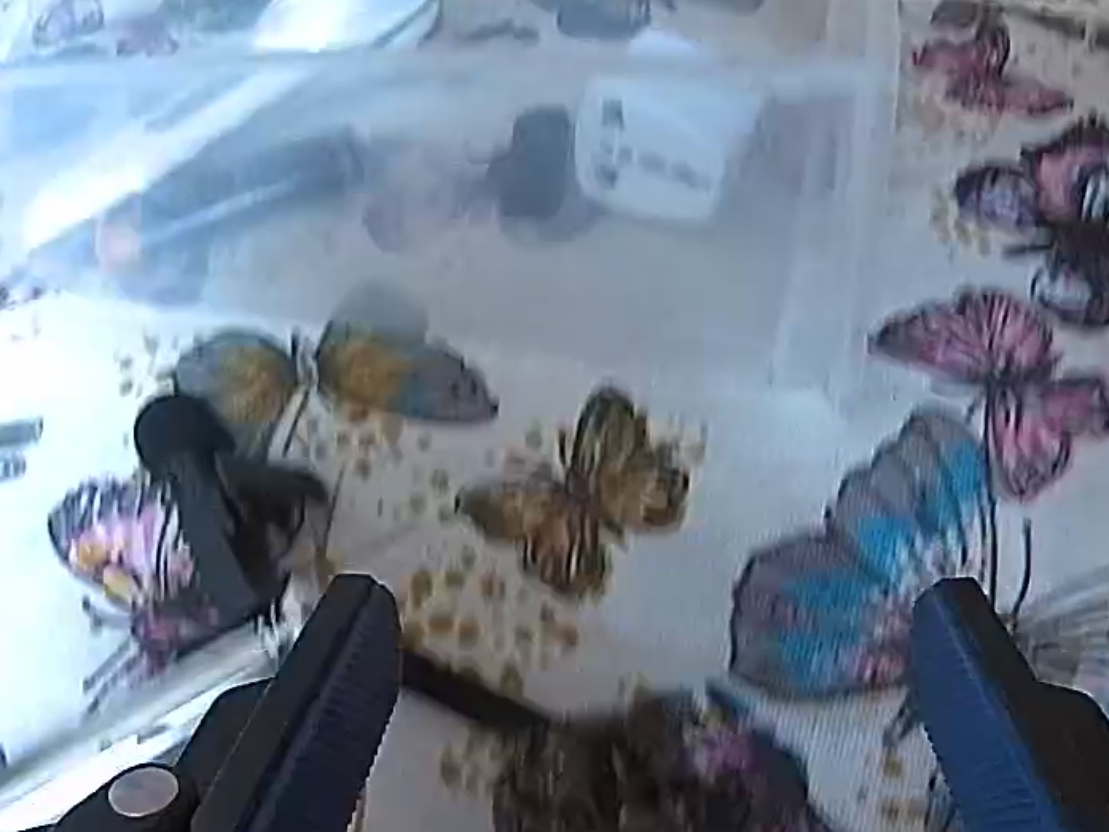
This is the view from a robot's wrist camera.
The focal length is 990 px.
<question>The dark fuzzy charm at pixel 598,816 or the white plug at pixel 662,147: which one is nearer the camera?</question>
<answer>The dark fuzzy charm</answer>
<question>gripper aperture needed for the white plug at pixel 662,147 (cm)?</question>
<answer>~3.0cm</answer>
